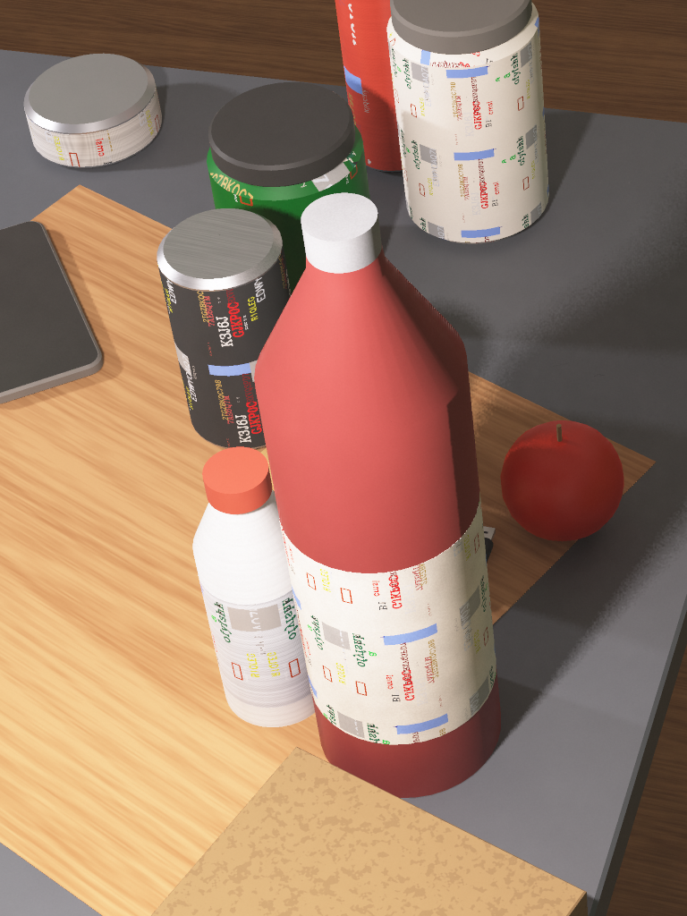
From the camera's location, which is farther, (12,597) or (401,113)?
(401,113)

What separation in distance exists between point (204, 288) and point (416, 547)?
0.265 m

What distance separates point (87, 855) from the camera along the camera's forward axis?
1062mm

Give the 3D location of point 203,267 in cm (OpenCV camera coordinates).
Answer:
(-7.2, -9.8, 117.0)

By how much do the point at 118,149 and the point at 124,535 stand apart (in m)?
0.329

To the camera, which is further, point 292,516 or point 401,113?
point 401,113

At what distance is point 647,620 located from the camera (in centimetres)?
112.9

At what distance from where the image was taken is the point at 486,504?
119.8 centimetres

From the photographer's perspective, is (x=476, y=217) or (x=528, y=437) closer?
(x=528, y=437)

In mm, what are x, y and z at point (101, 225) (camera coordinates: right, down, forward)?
(-149, -143, 1405)

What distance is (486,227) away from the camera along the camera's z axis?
52.64 inches

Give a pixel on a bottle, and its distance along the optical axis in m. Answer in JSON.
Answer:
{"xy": [250, 592], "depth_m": 1.038}

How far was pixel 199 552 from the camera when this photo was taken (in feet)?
3.423

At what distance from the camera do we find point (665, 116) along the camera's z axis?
2649 millimetres

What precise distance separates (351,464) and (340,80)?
6.283ft

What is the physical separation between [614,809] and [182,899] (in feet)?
0.665

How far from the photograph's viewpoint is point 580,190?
4.524 feet

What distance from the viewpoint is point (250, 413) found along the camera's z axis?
122.3cm
